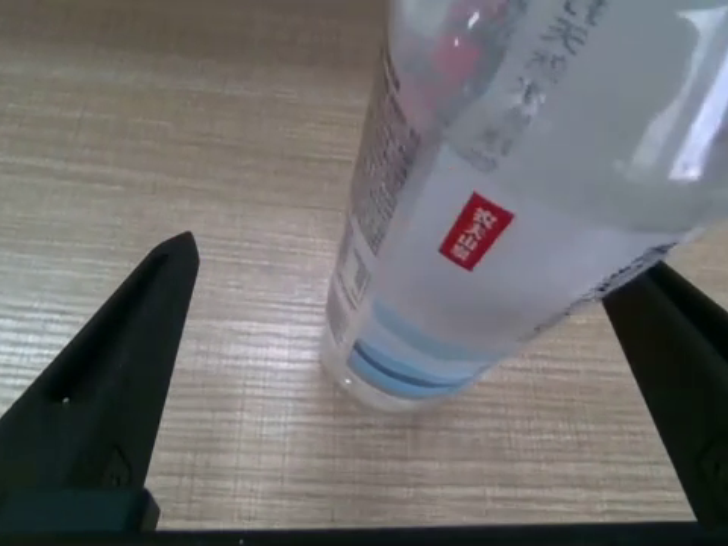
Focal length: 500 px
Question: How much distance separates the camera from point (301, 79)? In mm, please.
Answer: 267 mm

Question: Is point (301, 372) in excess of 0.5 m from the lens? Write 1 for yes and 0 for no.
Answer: 0

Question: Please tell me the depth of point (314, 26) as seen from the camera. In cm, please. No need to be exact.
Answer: 28 cm

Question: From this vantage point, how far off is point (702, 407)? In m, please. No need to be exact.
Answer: 0.09 m

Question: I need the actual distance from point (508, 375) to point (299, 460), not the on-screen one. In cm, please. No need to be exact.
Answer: 10 cm

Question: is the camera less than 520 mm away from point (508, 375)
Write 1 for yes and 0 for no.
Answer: 1

